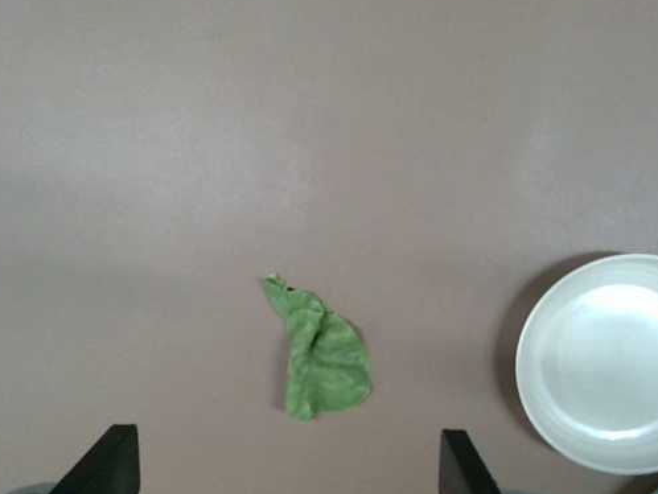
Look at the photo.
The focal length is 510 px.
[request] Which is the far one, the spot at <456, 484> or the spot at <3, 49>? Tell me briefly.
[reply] I'd go with the spot at <3, 49>.
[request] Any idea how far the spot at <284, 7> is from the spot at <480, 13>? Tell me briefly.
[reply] About 17.9 cm.
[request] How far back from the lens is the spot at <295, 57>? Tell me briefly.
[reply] It's about 48.2 cm away.
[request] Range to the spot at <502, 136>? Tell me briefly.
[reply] The camera is 47.2 cm from the spot at <502, 136>.
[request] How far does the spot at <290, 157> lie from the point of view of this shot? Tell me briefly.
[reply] About 48.7 cm.
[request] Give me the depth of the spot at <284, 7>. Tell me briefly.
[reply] Depth: 48.0 cm.
